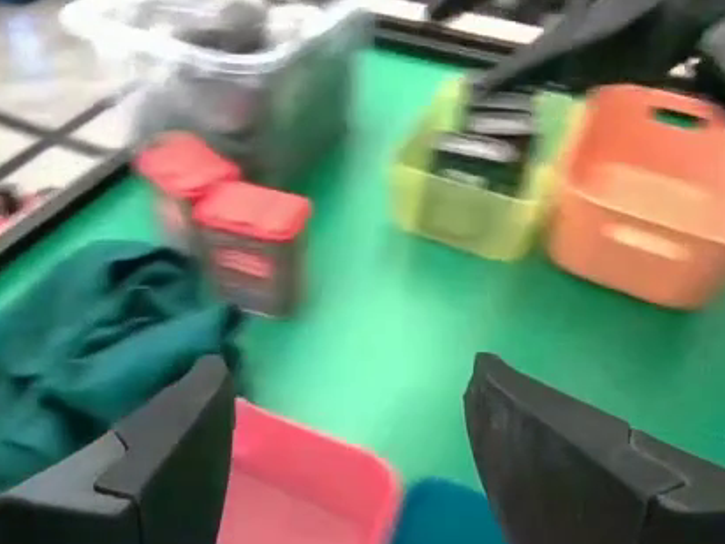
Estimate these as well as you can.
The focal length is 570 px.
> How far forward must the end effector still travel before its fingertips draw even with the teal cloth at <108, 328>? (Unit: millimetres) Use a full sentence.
The approach depth from the fingertips to the teal cloth at <108, 328> is about 241 millimetres.
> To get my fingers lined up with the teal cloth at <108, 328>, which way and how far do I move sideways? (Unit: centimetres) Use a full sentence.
The lateral move that lines the hand up with the teal cloth at <108, 328> is 13.3 centimetres to the left.
